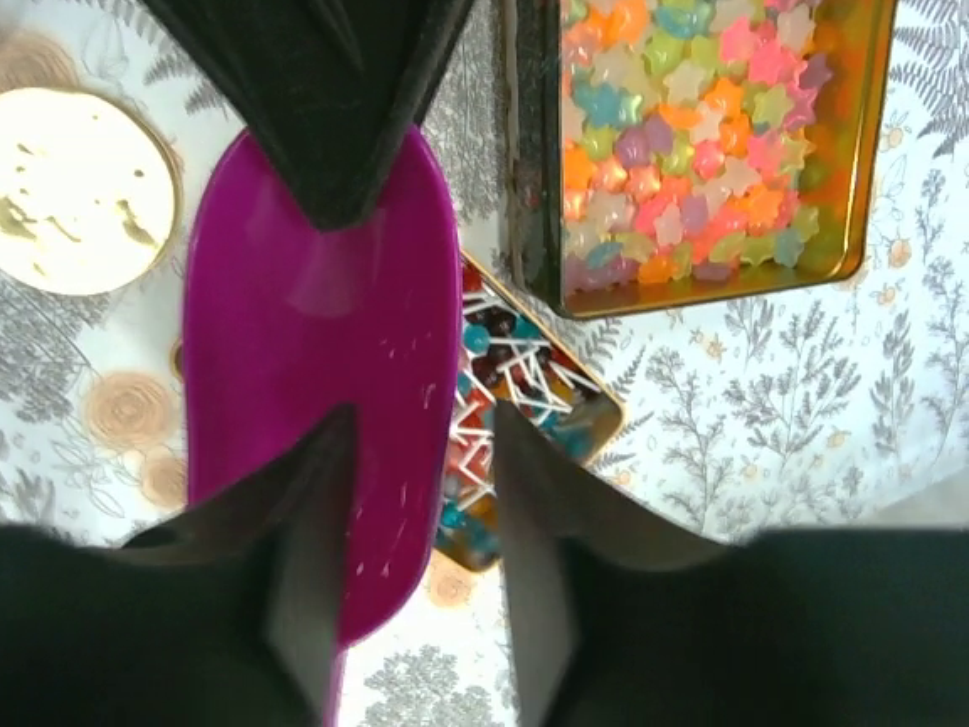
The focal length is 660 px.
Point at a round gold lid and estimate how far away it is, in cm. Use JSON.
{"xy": [61, 187], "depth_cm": 26.7}
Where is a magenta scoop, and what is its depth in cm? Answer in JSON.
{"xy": [313, 357], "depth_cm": 14.6}
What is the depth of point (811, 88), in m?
0.34
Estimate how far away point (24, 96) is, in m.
0.26
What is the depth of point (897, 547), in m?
0.03
